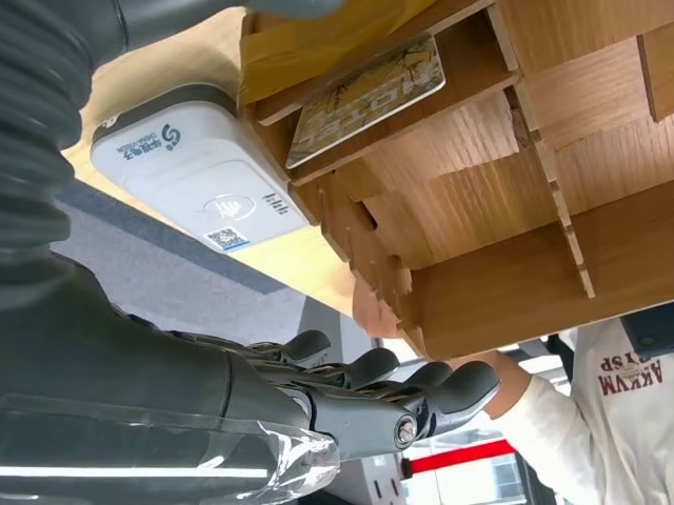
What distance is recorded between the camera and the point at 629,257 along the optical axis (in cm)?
21.2

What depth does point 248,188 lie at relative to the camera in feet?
0.93

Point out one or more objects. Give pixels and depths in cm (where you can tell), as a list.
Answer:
- patterned key card (367, 100)
- white card reader (198, 169): 26.5 cm

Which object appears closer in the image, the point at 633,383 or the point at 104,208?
the point at 633,383

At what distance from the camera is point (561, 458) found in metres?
0.67

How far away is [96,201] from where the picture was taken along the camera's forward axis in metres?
1.48

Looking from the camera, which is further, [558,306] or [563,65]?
[558,306]

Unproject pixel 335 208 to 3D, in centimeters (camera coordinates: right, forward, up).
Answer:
(0.0, 22.9, 2.2)

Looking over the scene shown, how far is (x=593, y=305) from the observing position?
0.703ft

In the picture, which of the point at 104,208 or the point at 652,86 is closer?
the point at 652,86

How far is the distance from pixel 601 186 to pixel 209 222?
0.783ft

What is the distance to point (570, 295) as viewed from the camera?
22.4 centimetres

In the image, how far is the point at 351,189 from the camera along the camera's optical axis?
23.8 cm

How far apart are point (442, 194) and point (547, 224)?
6.4 cm

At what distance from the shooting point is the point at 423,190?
242 mm

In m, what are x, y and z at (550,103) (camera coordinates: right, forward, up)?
(0.092, 0.188, 0.064)

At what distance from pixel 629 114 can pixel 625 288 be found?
8.2 cm

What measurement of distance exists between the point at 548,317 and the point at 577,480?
0.59 m
